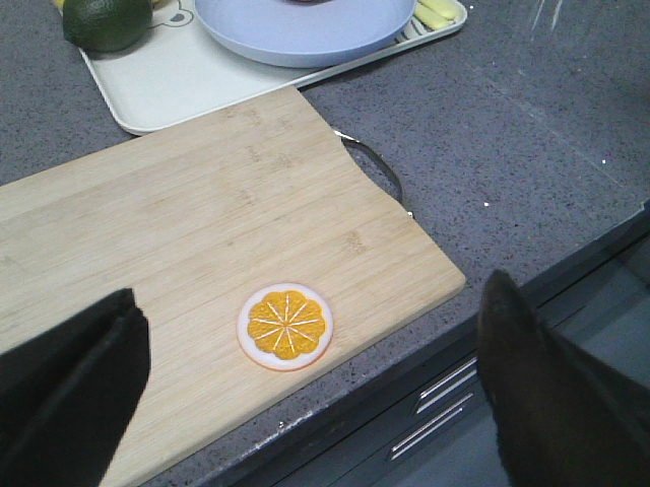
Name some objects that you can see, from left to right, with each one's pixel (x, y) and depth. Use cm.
- white tray: [178, 73], 47.8 cm
- wooden cutting board: [198, 216], 35.8 cm
- orange slice coaster: [286, 327], 30.5 cm
- blue plate: [297, 33], 52.1 cm

